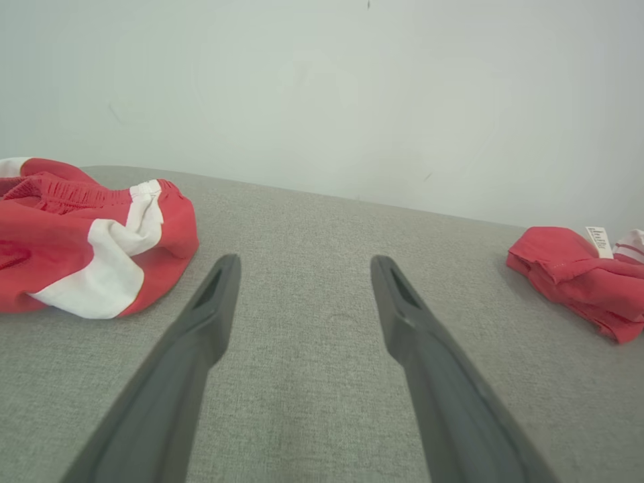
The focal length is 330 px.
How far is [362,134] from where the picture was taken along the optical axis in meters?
0.588

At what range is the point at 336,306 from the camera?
9.84 inches

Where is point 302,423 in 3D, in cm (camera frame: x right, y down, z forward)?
(-1.1, 10.2, 17.5)

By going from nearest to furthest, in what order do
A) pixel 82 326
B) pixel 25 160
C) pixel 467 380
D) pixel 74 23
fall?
pixel 467 380
pixel 82 326
pixel 25 160
pixel 74 23

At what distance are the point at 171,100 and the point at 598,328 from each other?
2.116 feet

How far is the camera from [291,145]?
587mm

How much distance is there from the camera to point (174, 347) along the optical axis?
70 millimetres

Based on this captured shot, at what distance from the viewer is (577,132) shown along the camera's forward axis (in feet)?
2.007

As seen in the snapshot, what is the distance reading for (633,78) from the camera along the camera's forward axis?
57.2 cm

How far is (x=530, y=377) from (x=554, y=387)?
1.8 cm

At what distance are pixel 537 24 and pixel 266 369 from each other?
0.650 m

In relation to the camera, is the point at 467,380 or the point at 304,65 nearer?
the point at 467,380

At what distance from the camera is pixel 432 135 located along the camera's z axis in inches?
23.53

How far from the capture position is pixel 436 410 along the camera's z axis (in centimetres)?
6.6

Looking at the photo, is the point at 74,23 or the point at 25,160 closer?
the point at 25,160

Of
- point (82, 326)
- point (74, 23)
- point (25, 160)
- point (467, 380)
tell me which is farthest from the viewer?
point (74, 23)

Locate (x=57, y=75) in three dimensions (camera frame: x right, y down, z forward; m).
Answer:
(-0.448, -0.284, 0.500)

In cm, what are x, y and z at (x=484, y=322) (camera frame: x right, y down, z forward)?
(13.2, 6.6, 27.1)

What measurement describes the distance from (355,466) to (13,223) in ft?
0.765

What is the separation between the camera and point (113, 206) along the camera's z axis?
230 mm

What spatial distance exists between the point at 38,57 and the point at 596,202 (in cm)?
106.9

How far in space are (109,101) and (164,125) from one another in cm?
10.0

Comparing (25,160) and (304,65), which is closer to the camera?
(25,160)
